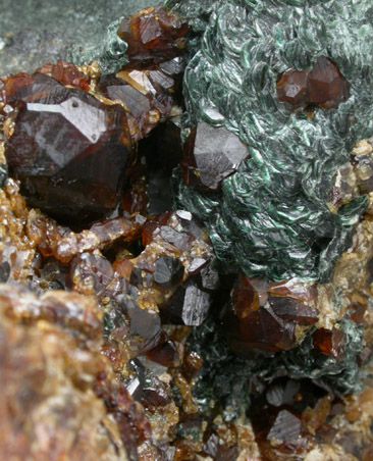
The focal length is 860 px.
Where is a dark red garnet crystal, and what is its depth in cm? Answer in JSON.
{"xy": [68, 150], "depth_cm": 5.4}
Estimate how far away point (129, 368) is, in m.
0.06
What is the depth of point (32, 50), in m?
0.07
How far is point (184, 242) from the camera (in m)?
0.06
